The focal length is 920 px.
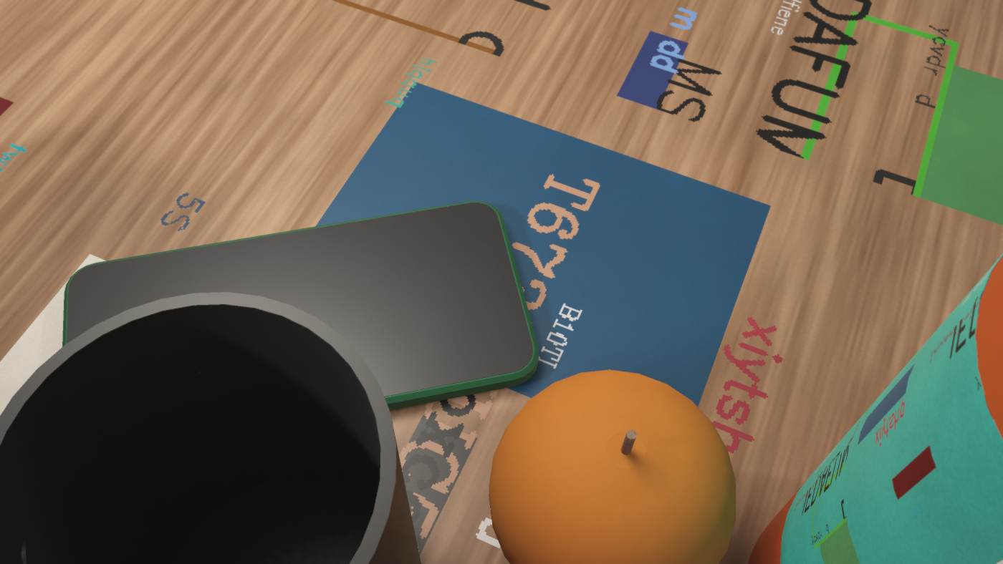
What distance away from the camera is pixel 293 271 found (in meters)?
0.317

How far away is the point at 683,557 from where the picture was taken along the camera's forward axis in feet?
0.737

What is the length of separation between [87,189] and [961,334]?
0.995ft

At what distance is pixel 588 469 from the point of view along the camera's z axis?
8.88 inches

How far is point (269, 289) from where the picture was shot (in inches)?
12.30

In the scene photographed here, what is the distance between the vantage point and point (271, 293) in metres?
0.312

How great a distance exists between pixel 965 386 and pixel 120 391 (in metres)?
0.170

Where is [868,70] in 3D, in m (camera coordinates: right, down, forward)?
(0.154, -0.089, 0.384)

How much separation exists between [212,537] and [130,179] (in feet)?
0.483

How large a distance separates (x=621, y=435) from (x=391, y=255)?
0.124 m

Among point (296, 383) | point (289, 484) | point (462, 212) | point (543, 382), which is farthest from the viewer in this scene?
point (462, 212)

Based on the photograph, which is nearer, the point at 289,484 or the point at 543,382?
the point at 289,484

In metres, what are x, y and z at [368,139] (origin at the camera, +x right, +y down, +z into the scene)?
(-0.052, -0.056, 0.359)

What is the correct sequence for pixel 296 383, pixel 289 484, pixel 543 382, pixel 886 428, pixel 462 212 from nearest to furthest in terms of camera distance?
1. pixel 886 428
2. pixel 296 383
3. pixel 289 484
4. pixel 543 382
5. pixel 462 212

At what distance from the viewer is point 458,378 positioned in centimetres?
29.6

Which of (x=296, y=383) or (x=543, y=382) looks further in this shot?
(x=543, y=382)

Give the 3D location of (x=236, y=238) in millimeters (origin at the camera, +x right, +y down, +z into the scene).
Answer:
(-96, -16, 333)

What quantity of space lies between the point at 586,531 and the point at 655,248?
13.9 centimetres

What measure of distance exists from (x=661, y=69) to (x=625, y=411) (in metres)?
0.195

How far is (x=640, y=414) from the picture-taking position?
234 mm

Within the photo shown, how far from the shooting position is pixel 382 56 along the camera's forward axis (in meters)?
0.383

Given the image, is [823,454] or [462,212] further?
[462,212]

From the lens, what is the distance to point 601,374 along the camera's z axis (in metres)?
0.250
